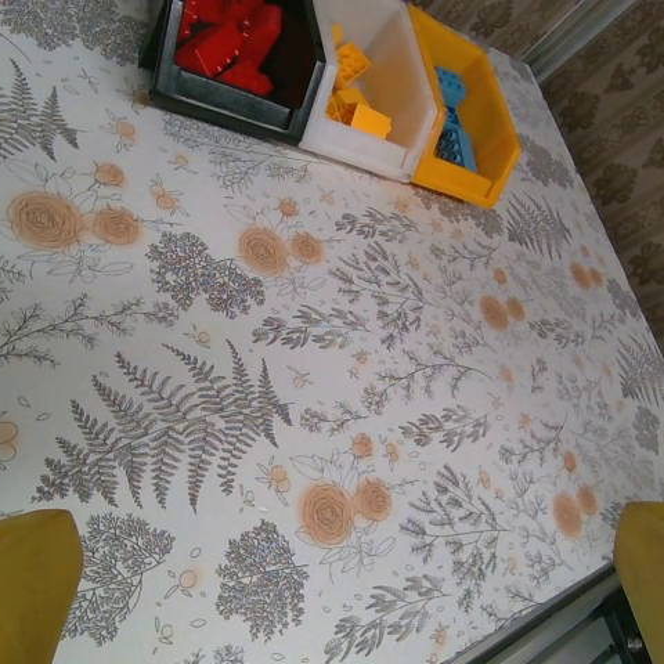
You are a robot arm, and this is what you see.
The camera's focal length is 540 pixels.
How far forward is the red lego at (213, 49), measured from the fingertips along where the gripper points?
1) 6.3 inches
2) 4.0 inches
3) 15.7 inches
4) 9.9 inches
3)
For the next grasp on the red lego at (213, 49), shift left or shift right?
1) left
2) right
1)
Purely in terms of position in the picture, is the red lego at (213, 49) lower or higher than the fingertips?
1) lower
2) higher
2)
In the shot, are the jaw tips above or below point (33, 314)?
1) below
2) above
1)
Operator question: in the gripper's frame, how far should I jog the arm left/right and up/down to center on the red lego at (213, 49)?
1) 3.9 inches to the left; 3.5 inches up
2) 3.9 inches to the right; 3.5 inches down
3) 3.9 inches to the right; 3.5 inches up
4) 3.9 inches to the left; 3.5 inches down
1)
